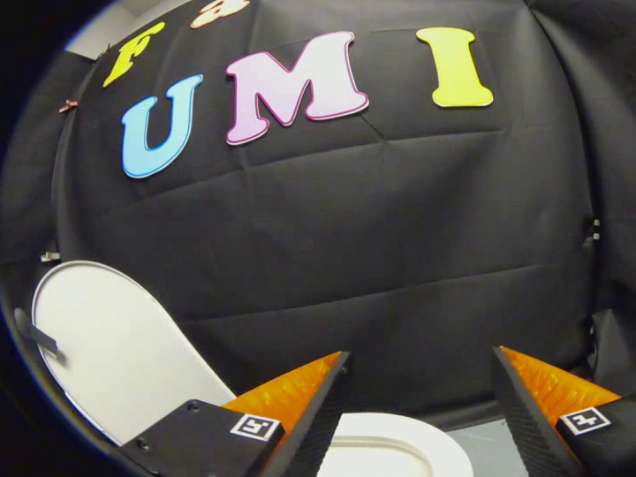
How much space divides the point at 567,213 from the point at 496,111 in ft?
1.17

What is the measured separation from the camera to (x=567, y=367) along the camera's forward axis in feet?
1.83

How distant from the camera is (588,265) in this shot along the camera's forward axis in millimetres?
522

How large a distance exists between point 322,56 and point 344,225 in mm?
498

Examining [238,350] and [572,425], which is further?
[238,350]

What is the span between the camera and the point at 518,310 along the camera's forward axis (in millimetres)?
574

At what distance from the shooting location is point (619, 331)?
0.43m

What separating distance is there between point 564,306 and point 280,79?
1.03 meters

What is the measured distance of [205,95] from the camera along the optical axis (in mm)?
675

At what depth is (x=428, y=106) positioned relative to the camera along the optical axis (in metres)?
0.57

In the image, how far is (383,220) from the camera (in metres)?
0.61

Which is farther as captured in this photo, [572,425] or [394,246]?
[394,246]

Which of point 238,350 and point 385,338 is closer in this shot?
point 385,338

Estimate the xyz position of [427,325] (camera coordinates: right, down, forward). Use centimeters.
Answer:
(24.6, 23.9, 62.0)

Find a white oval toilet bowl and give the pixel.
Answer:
(394, 475)

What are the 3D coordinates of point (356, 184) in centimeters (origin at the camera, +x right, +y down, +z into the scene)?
(8.0, -13.5, 61.9)

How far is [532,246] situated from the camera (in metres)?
0.55

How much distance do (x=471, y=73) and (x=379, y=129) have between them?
29.9 centimetres
